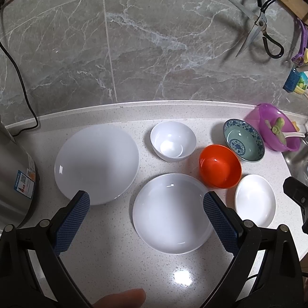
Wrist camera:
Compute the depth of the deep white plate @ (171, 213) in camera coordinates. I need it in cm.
28.1 cm
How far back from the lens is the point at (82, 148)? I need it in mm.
353 mm
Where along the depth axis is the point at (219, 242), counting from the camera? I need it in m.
0.246 m
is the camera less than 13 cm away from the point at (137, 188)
no
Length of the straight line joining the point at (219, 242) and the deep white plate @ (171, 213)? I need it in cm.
12.8 cm
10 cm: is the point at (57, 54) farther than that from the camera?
yes
